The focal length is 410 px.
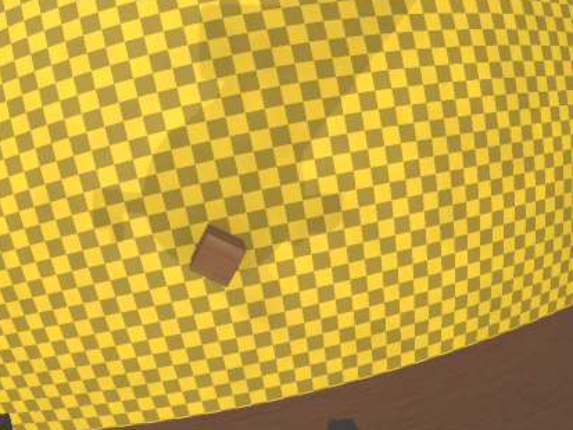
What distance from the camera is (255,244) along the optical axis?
0.30m

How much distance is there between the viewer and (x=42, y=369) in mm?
294

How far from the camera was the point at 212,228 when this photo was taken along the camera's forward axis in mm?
288

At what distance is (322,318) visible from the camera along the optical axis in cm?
32.9

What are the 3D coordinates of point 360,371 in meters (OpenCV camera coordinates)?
(0.069, 0.136, 0.348)

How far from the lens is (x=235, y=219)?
29.9 centimetres

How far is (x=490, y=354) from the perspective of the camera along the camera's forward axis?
1.55 meters

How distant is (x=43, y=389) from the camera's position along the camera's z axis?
0.30 m

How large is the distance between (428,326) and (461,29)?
25.4cm

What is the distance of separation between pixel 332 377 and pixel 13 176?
31.2 centimetres

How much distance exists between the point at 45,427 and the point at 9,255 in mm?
177

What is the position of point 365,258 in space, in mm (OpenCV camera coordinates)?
(63, 34, 324)

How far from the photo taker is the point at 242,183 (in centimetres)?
29.4

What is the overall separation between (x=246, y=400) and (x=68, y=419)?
6.63 inches
